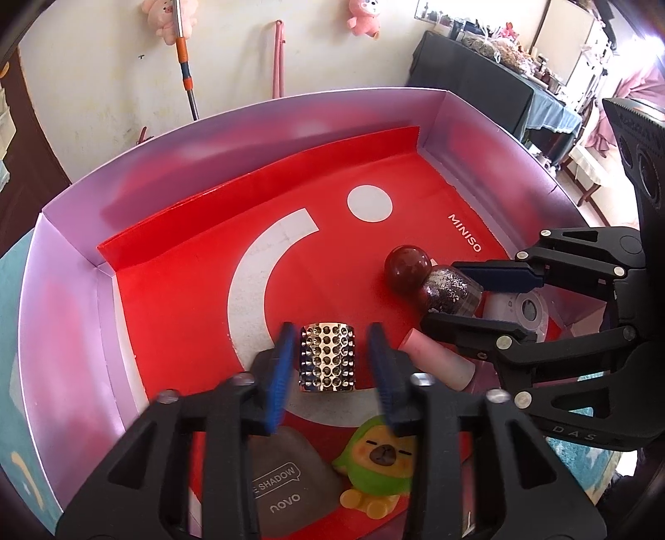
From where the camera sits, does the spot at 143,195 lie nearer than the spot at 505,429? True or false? False.
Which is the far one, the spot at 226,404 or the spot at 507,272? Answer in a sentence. Of the spot at 226,404 and the spot at 507,272, the more distant from the viewpoint is the spot at 507,272.
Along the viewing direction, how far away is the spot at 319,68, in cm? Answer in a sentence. The photo places the spot at 319,68 at a depth of 89.0 cm.
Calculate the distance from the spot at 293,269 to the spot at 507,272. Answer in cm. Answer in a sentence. The spot at 293,269 and the spot at 507,272 are 11.9 cm apart.
